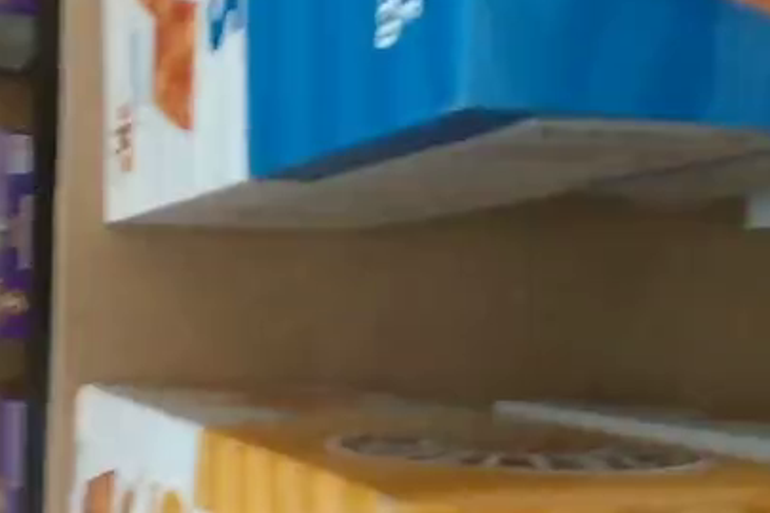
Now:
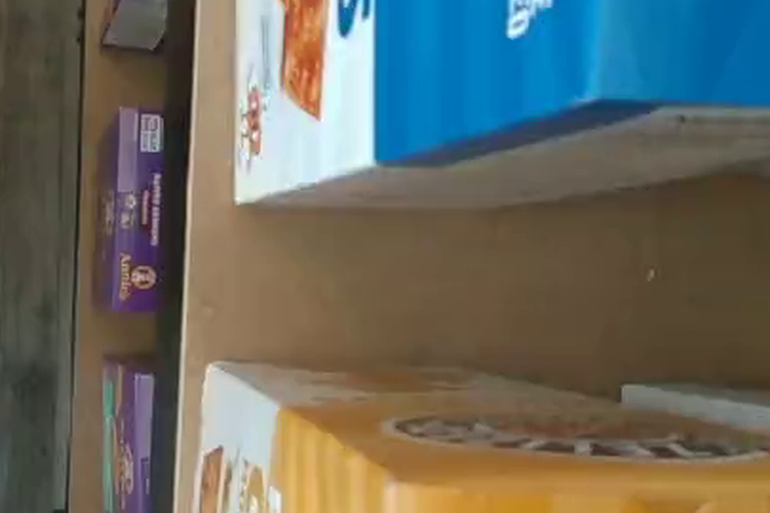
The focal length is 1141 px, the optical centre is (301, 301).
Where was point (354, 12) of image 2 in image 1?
[224, 25]
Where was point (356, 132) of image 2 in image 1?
[228, 146]
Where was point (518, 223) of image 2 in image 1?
[390, 240]
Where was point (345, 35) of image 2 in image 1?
[215, 48]
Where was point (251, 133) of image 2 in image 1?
[122, 151]
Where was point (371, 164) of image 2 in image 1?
[245, 179]
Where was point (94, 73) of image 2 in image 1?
out of view
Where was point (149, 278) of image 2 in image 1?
[18, 302]
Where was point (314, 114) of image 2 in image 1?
[187, 130]
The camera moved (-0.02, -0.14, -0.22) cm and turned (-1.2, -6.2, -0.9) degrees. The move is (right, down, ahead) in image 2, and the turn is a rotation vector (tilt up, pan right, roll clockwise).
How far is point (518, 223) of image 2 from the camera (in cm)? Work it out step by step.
Match in image 1: (390, 240)
Lens distortion: small
With the camera's turn undone = (390, 240) rotated by (1.2, 6.2, 0.9) degrees = (517, 217)
Shift in y = 217 - 223 = -6 px, too small to triangulate
Depth ≈ 34.5 cm
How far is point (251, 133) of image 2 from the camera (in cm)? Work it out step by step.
Match in image 1: (122, 151)
Lens distortion: small
With the camera's turn undone = (122, 151) rotated by (1.2, 6.2, 0.9) degrees = (249, 127)
Shift in y = 127 - 133 = -6 px, too small to triangulate
Depth ≈ 30.2 cm
